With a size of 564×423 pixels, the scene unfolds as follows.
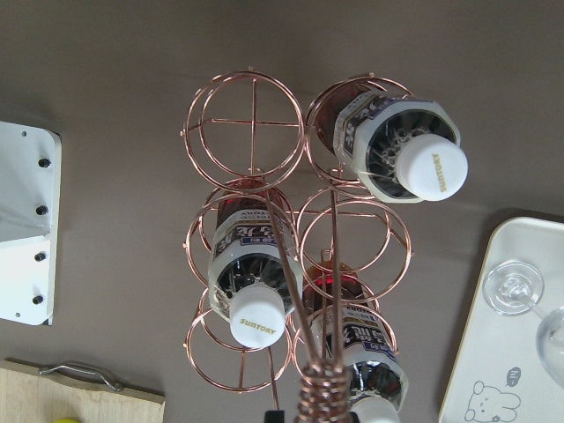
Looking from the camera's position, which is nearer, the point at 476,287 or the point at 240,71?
the point at 240,71

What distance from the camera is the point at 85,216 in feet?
1.694

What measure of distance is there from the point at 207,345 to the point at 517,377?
396mm

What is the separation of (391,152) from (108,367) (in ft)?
1.646

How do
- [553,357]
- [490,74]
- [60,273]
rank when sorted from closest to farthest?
[553,357] → [490,74] → [60,273]

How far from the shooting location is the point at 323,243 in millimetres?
499

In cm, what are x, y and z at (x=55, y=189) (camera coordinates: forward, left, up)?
(50.4, 27.9, 3.0)

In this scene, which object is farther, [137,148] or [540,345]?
[137,148]

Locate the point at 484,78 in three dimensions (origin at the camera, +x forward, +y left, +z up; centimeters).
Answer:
(44.6, -22.0, 14.7)

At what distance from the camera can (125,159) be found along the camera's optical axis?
496 mm

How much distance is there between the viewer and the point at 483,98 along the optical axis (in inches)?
17.72

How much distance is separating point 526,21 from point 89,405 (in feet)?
2.332

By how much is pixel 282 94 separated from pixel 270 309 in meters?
0.305

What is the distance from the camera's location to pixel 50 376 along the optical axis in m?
0.564

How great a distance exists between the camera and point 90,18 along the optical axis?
1.527 ft

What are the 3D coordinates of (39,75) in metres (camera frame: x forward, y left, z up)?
(0.484, 0.288, 0.164)

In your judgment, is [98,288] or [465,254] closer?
[465,254]

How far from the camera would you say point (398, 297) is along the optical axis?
1.658 feet

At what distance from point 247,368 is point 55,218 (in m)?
0.312

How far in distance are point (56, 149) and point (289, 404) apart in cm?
43.9

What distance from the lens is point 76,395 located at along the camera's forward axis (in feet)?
1.830

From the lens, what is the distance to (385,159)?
0.821ft

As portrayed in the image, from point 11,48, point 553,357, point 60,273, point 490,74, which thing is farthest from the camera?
point 60,273
